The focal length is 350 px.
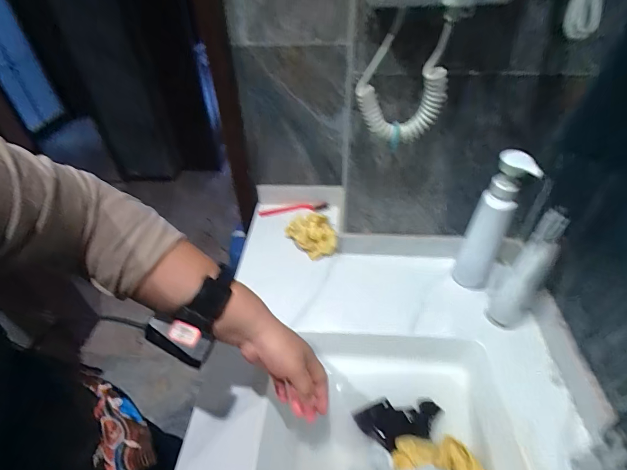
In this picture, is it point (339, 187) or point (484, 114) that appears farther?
point (339, 187)

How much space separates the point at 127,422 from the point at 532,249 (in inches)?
22.08

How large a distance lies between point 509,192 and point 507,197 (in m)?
0.011

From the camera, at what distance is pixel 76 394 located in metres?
0.347

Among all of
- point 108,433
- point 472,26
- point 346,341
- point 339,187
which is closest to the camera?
point 108,433

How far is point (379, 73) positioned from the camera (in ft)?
1.569

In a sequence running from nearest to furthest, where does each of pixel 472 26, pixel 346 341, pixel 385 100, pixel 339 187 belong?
pixel 472 26 → pixel 385 100 → pixel 346 341 → pixel 339 187

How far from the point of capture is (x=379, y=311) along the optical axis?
60.7 centimetres

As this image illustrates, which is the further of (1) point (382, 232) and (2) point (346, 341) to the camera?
(1) point (382, 232)

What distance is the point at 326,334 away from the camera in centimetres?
59.0

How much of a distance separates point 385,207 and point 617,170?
340 mm

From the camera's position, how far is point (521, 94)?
488 millimetres

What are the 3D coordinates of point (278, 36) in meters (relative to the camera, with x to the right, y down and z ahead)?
(-0.060, -0.343, 0.599)

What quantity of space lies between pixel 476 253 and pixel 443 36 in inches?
13.81

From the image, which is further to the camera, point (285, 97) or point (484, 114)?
point (285, 97)

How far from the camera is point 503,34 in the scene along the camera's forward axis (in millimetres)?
438

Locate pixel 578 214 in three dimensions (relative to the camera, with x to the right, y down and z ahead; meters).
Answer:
(0.333, -0.026, 0.437)

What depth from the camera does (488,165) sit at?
1.896 ft

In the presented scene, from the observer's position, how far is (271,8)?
0.545 m

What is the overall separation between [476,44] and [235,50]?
1.320 ft

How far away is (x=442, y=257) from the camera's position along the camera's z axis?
0.688 m

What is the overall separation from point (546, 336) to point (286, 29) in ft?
2.116

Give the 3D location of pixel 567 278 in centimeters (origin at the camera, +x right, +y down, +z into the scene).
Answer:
(35.9, 6.2, 49.2)
